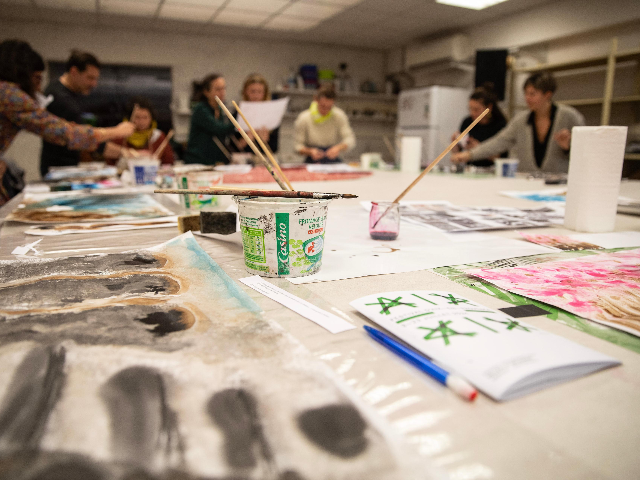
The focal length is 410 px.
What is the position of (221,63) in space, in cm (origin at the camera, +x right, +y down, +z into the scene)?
(-142, -254, 594)

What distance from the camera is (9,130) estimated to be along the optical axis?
162 cm

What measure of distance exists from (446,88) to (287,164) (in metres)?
3.51

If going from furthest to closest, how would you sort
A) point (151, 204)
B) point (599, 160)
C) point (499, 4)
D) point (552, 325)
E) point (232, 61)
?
point (232, 61) > point (499, 4) > point (151, 204) > point (599, 160) > point (552, 325)

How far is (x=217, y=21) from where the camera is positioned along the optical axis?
5.17 m

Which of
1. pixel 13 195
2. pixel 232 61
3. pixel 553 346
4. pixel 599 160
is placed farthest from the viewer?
pixel 232 61

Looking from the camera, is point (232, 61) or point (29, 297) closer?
point (29, 297)

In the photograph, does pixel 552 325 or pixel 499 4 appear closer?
pixel 552 325

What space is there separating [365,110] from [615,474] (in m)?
7.09

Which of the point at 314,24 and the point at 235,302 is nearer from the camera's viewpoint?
the point at 235,302

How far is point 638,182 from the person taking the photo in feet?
6.84

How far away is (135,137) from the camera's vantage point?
3.58 metres

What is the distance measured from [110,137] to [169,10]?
3683 millimetres

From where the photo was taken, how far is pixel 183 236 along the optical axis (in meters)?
0.80

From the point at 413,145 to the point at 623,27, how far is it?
3344 millimetres

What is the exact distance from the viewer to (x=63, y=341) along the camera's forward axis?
41 centimetres

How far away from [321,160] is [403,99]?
3.44m

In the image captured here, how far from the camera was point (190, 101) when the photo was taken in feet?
18.8

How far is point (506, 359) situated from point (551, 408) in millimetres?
50

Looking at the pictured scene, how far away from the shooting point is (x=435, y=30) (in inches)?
225

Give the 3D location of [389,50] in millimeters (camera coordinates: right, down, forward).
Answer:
(1159, -3161, 6943)

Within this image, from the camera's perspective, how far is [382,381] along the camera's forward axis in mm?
367

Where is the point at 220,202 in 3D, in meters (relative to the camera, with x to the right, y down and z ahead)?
(-0.32, -0.12, 1.31)
